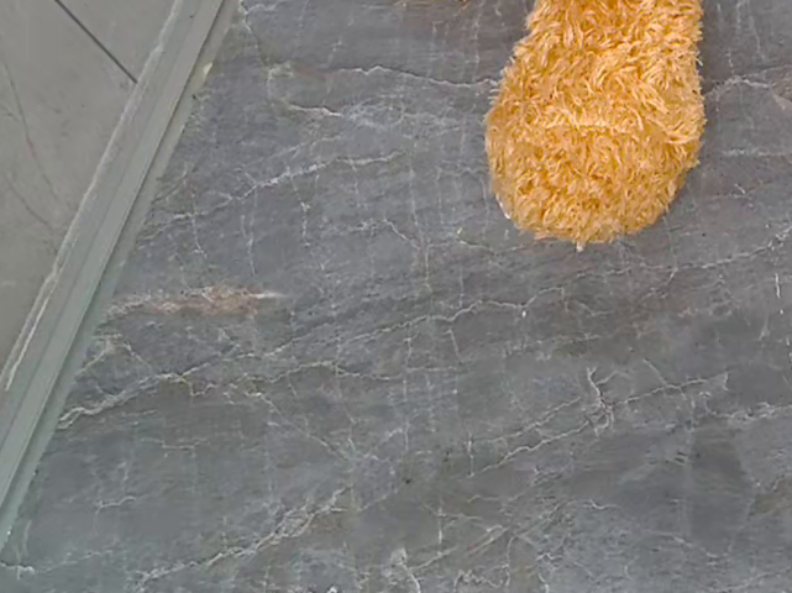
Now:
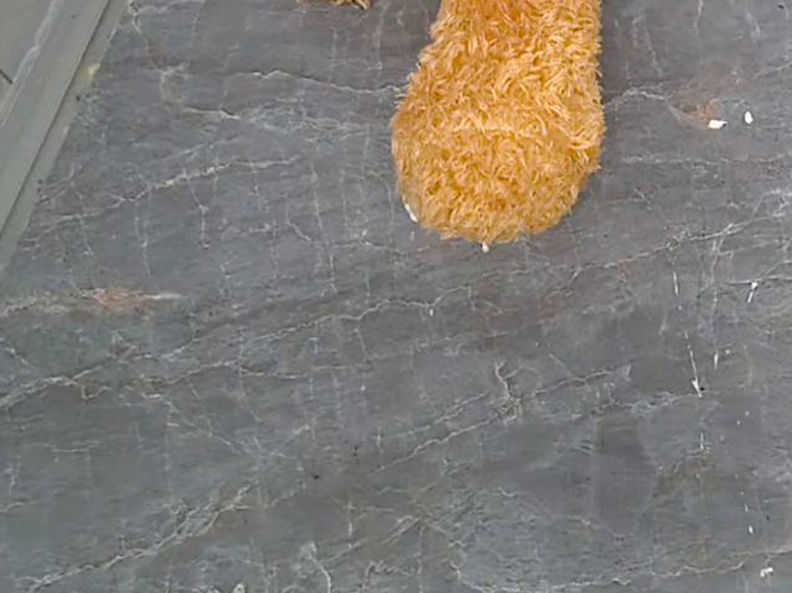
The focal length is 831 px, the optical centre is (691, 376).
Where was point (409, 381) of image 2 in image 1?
[501, 385]
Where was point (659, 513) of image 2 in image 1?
[755, 533]
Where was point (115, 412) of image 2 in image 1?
[220, 410]
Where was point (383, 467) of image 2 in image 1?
[473, 474]
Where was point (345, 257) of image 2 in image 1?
[440, 256]
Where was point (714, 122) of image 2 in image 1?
out of view
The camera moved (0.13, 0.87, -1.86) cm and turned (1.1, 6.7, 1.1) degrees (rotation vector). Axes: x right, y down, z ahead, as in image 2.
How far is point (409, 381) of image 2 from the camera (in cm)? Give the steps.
Same point in image 1: (501, 385)
Lens distortion: small
Corrected for the turn = (501, 385) rotated by (-1.1, -6.7, -1.1) degrees = (396, 406)
Parallax in y = 406 - 381 = 25 px
Pixels from centre = 406 - 376 = 30 px
Depth = (focal length × move down - pixels from centre × move ahead) / parallax = (831 × 0.87 - 30 × (-1.86)) / 25 = (722.97 - (-55.8)) / 25 = 778.77 / 25 = 31.2 cm
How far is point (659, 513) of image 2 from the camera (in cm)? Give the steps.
Same point in image 1: (755, 533)
Lens distortion: small, but non-square pixels can throw off triangulation
Depth by eye ≈ 29.5 cm
